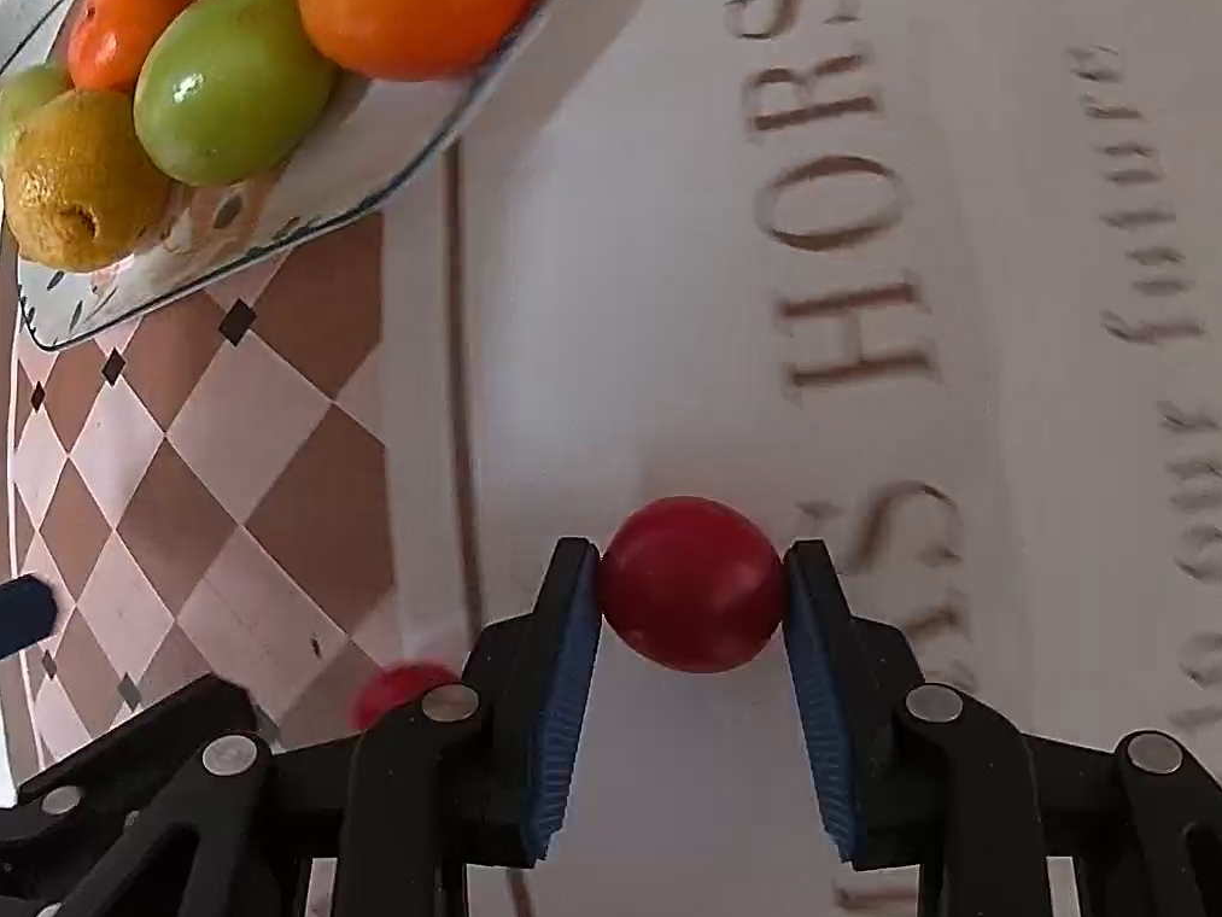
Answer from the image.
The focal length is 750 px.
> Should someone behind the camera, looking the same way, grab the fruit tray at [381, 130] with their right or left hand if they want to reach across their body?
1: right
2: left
1
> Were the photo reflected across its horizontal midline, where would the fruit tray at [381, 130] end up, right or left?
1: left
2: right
1
